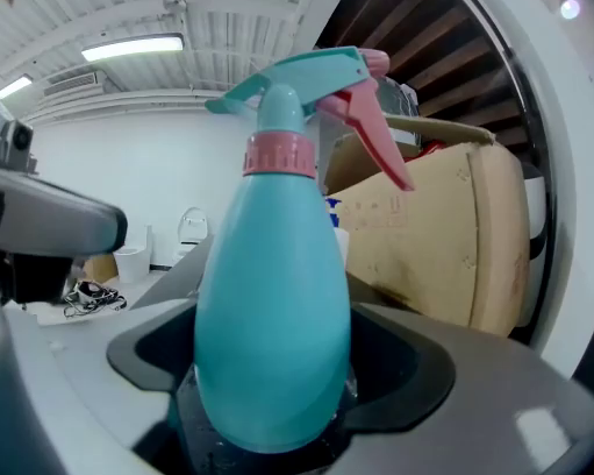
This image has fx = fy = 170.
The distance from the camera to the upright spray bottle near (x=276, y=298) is 2.5 inches.
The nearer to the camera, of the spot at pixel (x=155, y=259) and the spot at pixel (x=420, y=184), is the spot at pixel (x=420, y=184).
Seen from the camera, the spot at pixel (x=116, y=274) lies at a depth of 63.0 inches.
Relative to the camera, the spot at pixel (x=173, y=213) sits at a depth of 82.1 inches.
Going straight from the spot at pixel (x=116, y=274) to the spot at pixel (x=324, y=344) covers 111.7 inches.
